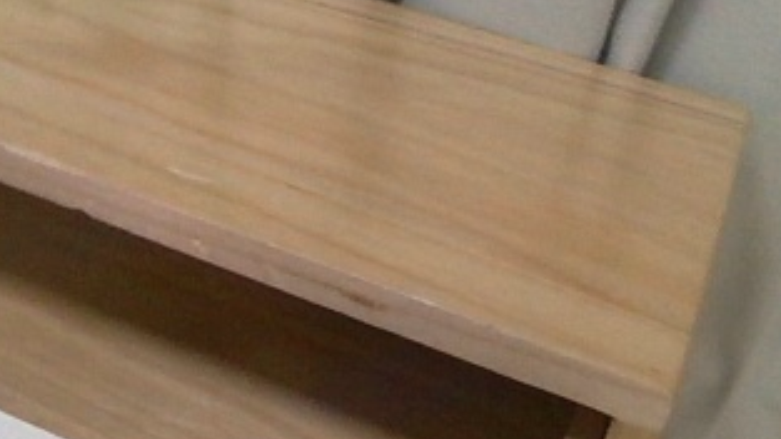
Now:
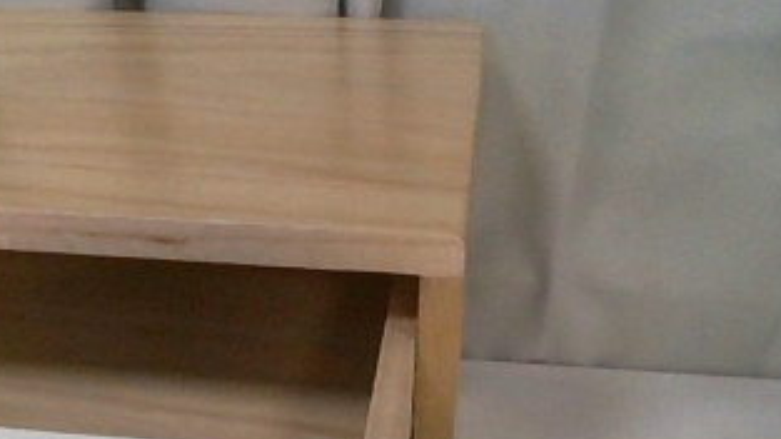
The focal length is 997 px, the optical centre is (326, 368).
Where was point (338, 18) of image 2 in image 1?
[596, 65]
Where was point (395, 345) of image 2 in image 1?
out of view
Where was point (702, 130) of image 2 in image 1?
out of view
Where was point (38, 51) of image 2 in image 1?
[287, 29]
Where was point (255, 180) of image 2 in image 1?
[469, 252]
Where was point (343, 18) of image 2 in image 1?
[601, 67]
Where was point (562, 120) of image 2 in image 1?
out of view
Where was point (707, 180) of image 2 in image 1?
out of view
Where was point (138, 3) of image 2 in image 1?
out of view
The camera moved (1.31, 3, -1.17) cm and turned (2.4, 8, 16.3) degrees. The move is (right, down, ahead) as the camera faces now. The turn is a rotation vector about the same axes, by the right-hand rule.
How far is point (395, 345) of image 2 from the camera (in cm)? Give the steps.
Same point in image 1: out of view, so can't triangulate
Depth by eye ≈ 26.6 cm
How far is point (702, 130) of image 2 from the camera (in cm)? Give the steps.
Same point in image 1: out of view, so can't triangulate
Depth by eye ≈ 51.7 cm
